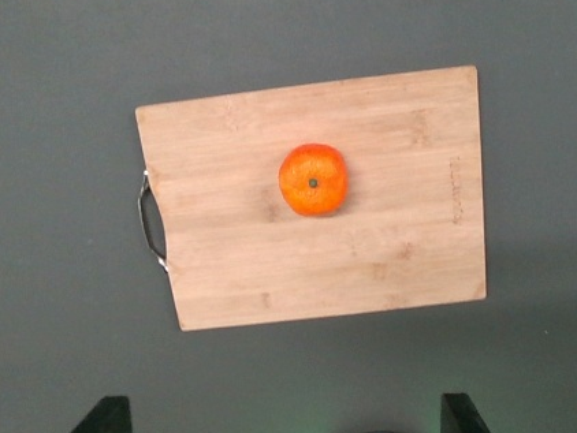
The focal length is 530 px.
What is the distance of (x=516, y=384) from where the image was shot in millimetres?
582

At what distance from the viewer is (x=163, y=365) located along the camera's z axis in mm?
604

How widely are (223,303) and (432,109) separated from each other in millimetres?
293

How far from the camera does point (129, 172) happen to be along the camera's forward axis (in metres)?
0.553

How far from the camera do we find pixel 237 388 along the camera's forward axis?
0.605 meters

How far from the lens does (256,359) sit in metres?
0.595

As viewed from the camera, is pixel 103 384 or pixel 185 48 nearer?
pixel 185 48

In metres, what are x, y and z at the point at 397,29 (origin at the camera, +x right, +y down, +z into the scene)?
(0.104, -0.178, 0.503)

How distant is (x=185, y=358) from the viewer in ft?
1.970

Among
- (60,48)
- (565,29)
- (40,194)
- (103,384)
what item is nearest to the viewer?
(565,29)

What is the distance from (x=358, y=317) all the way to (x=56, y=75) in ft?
1.295

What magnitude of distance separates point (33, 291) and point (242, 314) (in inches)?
9.12

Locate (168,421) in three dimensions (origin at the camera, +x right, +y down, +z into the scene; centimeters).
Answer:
(-13.9, 24.0, 62.1)

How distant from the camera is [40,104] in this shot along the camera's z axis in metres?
0.543

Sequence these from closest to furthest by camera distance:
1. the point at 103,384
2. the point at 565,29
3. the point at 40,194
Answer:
the point at 565,29
the point at 40,194
the point at 103,384

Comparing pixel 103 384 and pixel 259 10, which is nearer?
pixel 259 10

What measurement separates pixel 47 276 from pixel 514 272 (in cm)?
50.4

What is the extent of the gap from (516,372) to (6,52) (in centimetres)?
63.0

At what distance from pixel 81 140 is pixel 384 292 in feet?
1.143

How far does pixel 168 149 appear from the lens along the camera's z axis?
0.531m

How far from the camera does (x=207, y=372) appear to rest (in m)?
0.602

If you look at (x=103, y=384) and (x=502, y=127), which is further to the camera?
(x=103, y=384)

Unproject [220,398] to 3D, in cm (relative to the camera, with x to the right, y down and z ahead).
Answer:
(-7.7, 20.9, 61.0)
